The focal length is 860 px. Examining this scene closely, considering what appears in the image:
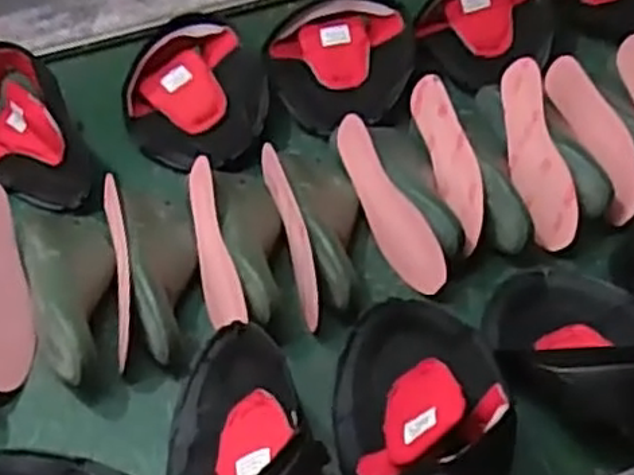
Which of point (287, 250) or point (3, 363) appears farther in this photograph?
point (287, 250)

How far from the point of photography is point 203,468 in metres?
0.762

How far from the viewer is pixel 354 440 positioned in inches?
30.53

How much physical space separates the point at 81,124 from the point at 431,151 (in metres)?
0.404

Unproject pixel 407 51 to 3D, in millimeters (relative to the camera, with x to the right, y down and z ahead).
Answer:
(109, -222, 1046)

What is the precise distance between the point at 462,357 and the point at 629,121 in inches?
13.74

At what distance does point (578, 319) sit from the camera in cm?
82.7

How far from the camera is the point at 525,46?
107.6cm

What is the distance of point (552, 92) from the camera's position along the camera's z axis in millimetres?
983

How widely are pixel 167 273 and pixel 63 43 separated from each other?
0.426 m

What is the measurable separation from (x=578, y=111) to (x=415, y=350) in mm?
351

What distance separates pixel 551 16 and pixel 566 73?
12.0 cm

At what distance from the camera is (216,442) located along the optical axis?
0.775 meters

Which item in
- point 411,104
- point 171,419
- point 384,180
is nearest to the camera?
point 171,419

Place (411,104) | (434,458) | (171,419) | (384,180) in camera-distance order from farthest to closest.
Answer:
(411,104)
(384,180)
(171,419)
(434,458)

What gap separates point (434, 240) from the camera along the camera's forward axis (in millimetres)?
847

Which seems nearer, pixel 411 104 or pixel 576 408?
pixel 576 408

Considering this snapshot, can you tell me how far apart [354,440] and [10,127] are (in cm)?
56.2

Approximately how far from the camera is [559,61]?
99.4cm

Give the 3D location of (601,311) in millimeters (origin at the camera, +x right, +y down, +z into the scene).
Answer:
(276, 72, 829)

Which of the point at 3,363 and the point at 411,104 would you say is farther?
the point at 411,104

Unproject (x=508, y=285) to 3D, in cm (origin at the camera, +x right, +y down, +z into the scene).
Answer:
(19.0, 4.8, 85.3)

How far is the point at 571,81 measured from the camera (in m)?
0.969
